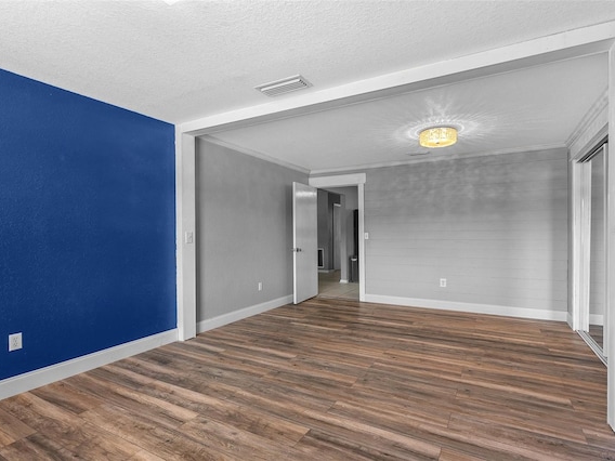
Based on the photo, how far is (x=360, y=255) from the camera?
6005 mm

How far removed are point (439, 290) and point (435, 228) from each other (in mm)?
942

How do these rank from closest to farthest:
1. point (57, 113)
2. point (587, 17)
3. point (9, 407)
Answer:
point (587, 17) < point (9, 407) < point (57, 113)

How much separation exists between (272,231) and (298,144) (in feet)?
4.88

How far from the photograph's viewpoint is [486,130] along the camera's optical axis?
4.01 m

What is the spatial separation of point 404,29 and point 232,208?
10.5 ft

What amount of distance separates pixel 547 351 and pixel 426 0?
10.9 feet

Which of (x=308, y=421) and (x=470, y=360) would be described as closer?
(x=308, y=421)

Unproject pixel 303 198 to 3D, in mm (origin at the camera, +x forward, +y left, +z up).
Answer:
(5840, 64, 529)

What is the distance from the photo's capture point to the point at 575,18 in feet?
6.50

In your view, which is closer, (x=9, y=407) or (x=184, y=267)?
(x=9, y=407)

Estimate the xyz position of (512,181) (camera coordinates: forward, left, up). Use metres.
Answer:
(4.93, -2.86, 0.69)

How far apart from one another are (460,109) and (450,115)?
16 cm

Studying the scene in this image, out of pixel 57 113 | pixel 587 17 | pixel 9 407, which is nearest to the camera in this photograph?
pixel 587 17

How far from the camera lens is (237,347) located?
11.7 feet

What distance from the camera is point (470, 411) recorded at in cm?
227

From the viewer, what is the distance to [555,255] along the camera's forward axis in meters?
4.68

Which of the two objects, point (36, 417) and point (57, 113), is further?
point (57, 113)

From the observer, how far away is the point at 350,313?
200 inches

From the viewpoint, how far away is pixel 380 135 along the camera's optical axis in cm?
420

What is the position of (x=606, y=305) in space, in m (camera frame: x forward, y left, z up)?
(2.23, -1.89, -0.48)

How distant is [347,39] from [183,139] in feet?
7.55

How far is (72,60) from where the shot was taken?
7.81 ft
